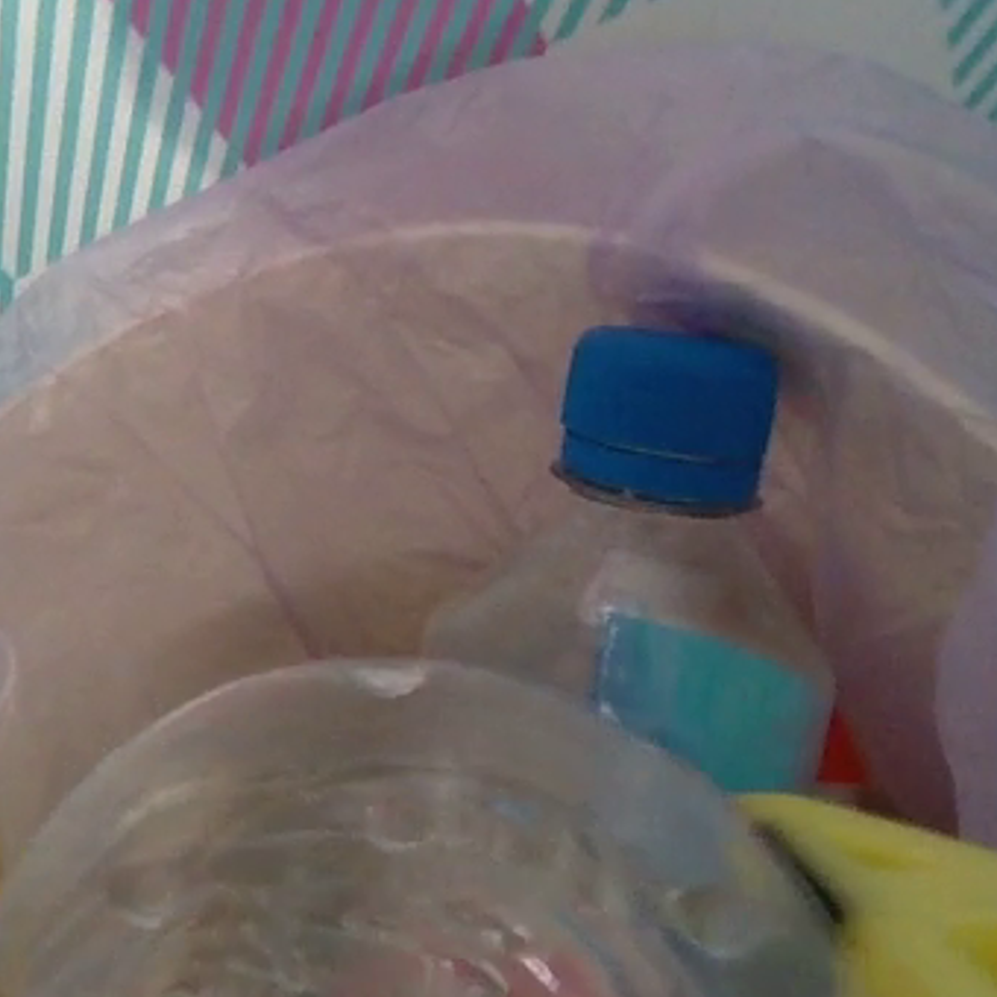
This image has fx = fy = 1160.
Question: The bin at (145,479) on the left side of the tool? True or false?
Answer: true

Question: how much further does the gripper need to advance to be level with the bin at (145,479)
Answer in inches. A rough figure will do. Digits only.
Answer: 6

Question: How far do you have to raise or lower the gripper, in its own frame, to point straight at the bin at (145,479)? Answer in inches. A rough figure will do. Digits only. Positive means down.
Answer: 2

